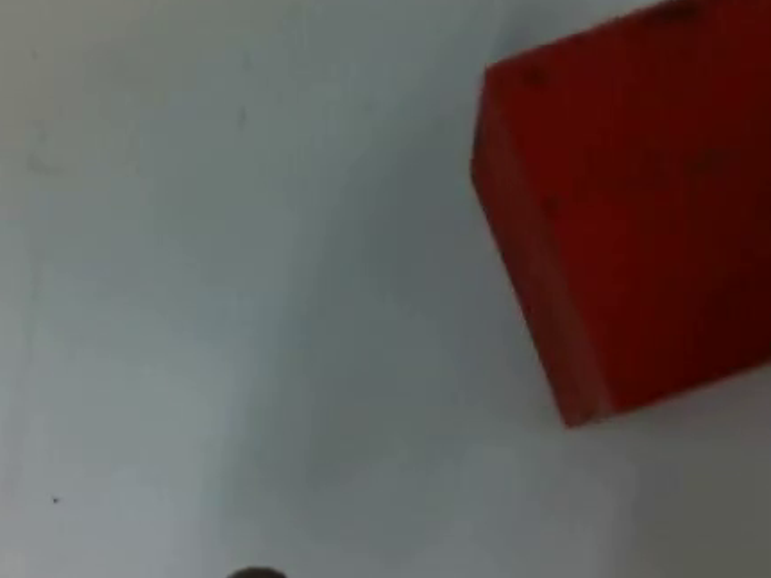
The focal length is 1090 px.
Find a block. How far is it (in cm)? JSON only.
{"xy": [696, 178], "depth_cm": 14.2}
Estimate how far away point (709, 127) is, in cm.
14.2
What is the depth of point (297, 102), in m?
0.199
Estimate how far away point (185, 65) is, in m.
0.202
